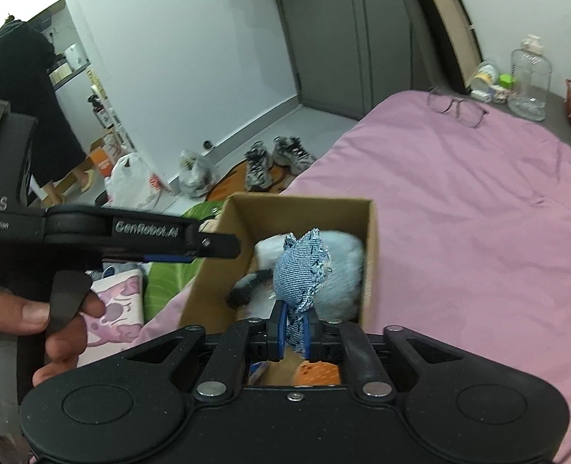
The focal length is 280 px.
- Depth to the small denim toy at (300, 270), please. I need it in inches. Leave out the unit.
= 5.2
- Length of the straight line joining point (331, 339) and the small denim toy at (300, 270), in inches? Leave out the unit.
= 1.7
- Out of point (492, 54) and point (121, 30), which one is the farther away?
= point (121, 30)
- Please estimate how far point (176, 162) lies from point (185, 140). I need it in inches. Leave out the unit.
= 4.3
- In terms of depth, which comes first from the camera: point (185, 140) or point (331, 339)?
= point (331, 339)
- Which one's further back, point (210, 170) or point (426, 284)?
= point (210, 170)
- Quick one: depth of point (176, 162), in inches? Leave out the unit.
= 48.9
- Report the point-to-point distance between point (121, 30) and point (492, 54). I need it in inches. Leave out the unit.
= 54.8
